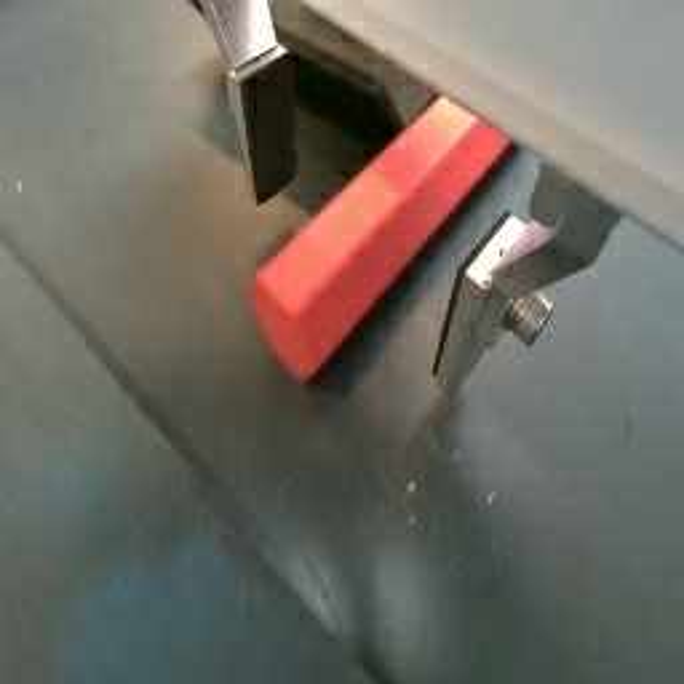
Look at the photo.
Between the surface at 287,196 and the surface at 490,329, the lens is nearest to the surface at 490,329.
A straight line from the surface at 460,583 to the surface at 150,209 would be 0.17 m long.
The front-to-back separation from the surface at 150,209 back to the surface at 76,52 is 0.06 m.
